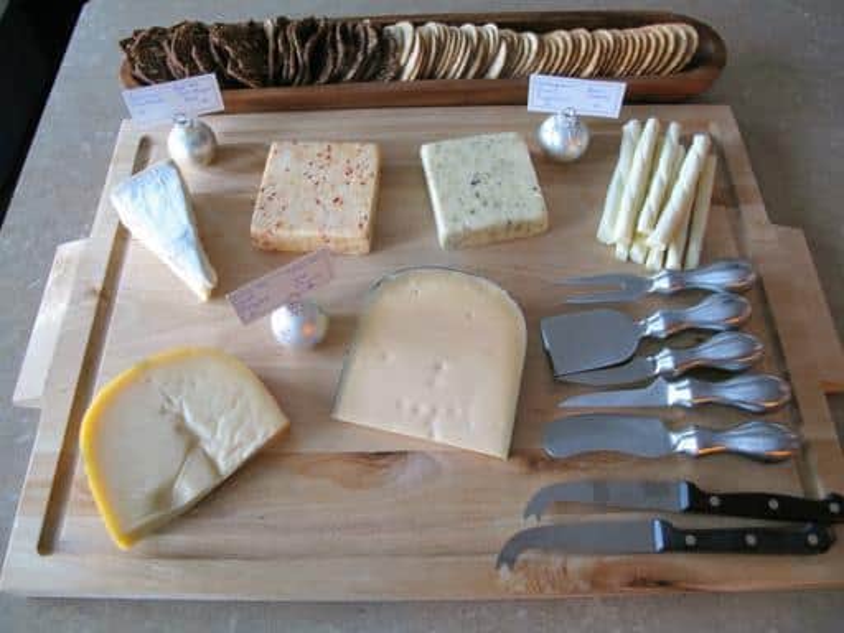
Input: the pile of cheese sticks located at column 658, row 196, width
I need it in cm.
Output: Approximately 8.1 centimeters.
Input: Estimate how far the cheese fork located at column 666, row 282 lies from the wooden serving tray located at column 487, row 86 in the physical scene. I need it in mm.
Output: Somewhere around 233 millimeters.
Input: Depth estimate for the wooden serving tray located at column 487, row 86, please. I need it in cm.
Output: The camera is 76.9 centimeters from the wooden serving tray located at column 487, row 86.
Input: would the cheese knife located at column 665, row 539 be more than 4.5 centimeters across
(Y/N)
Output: N
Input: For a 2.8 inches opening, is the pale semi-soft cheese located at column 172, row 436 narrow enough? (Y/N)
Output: N
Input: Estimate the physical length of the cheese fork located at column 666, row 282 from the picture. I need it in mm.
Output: Maybe 148 millimeters.
